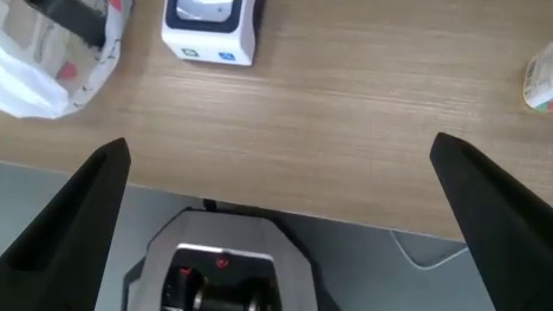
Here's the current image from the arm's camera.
For the spot at pixel (33, 193) and the spot at pixel (132, 107), whose distance to the camera is larger?
1: the spot at pixel (33, 193)
2: the spot at pixel (132, 107)
-> 1
For the spot at pixel (468, 8) and the spot at pixel (30, 157), whose distance to the camera is larger?
1: the spot at pixel (468, 8)
2: the spot at pixel (30, 157)
-> 2
For the spot at pixel (498, 43) and the spot at pixel (50, 159), whose distance to the camera is larger?
1: the spot at pixel (498, 43)
2: the spot at pixel (50, 159)
-> 2
What's the 3D distance the spot at pixel (498, 43) to the spot at pixel (50, 159)?
1: 0.887m
2: 0.528m
-> 2
If you measured straight from the spot at pixel (132, 107) to the spot at pixel (468, 8) with a ruler, what would you get?
1: 1.713m
2: 0.811m
3: 0.384m
-> 3
What's the straight distance from the spot at pixel (33, 193) over to the spot at pixel (30, 157)?
1: 0.969m
2: 1.565m
3: 2.528m
4: 4.084m
-> 1
Where along the depth axis is the spot at pixel (6, 155), counting from the camera?
1: 0.237m
2: 0.490m
-> 2
